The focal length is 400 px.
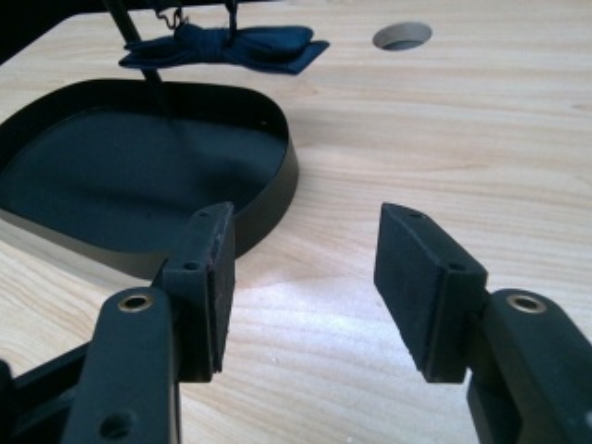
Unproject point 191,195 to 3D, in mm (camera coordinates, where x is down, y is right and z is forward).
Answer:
(-19, -73, 276)

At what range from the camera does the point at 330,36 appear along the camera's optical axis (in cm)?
38.5

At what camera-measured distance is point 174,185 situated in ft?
0.941

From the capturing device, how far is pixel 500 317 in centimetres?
6.7

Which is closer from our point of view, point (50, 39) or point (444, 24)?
point (444, 24)

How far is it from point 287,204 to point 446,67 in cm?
17.3

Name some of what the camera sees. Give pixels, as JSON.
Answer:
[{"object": "dark blue fabric bow tie", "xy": [224, 47]}]

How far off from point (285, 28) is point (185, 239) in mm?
167

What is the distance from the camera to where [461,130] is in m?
0.265

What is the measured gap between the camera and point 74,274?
25.5cm

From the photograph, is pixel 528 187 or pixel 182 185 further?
pixel 182 185

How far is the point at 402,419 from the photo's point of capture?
16.5 cm

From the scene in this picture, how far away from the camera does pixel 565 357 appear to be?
0.058 metres

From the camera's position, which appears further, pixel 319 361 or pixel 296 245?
pixel 296 245

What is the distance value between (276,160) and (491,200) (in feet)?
0.444

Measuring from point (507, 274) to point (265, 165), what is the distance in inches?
6.32

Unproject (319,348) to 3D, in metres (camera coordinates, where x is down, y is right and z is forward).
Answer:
(0.060, 0.011, 0.191)

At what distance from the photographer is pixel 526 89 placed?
0.276 metres
